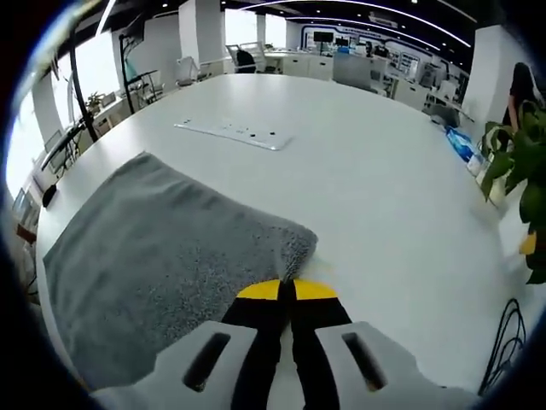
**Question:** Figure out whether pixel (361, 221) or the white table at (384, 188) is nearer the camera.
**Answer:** pixel (361, 221)

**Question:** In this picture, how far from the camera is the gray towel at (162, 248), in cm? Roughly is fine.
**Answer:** roughly 14 cm

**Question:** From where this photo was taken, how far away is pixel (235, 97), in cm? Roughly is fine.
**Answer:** roughly 45 cm

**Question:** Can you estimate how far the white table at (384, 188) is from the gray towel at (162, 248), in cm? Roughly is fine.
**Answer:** roughly 26 cm

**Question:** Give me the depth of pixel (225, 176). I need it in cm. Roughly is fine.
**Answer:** roughly 22 cm

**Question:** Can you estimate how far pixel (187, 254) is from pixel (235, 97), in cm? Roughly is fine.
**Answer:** roughly 47 cm

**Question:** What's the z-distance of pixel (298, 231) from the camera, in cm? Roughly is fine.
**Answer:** roughly 14 cm

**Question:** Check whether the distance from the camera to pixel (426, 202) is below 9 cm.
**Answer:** no

